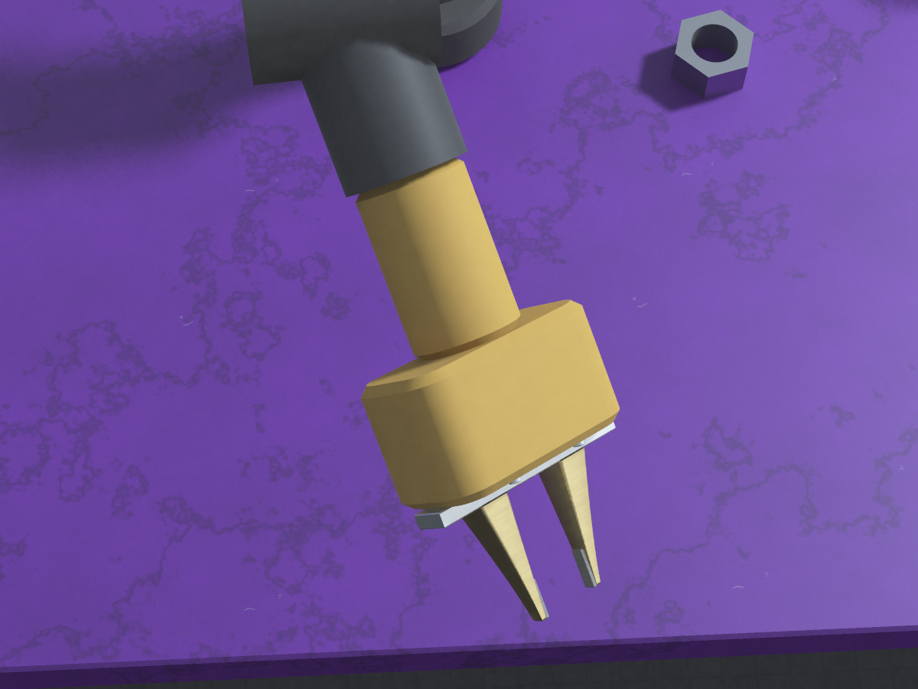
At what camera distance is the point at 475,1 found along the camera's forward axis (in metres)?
0.975

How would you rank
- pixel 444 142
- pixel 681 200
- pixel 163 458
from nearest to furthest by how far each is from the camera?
pixel 444 142 → pixel 163 458 → pixel 681 200

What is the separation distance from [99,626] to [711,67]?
0.420 m

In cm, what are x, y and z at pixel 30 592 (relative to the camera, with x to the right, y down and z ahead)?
(-19.7, 11.4, 86.2)

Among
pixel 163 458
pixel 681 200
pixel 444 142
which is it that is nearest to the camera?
pixel 444 142

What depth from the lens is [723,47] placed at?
1.001m

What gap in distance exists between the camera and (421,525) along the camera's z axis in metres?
0.665

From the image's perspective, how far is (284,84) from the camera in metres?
0.992

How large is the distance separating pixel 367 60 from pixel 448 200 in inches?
2.23

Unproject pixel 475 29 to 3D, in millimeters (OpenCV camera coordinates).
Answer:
(9, -165, 978)

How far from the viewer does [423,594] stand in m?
0.863

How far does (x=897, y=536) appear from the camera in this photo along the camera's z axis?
2.882 ft

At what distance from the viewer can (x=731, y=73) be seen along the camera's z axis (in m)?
0.976

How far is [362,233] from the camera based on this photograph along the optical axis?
37.44 inches

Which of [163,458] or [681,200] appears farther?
[681,200]

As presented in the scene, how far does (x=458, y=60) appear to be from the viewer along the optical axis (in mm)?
994

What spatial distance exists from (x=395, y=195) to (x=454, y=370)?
0.212 feet

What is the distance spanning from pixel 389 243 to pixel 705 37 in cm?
39.2

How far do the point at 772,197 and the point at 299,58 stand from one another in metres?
0.384

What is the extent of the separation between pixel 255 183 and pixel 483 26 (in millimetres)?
146

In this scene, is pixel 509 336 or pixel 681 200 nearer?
pixel 509 336

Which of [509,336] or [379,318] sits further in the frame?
[379,318]

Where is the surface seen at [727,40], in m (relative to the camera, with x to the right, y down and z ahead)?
(0.143, -0.162, 0.994)
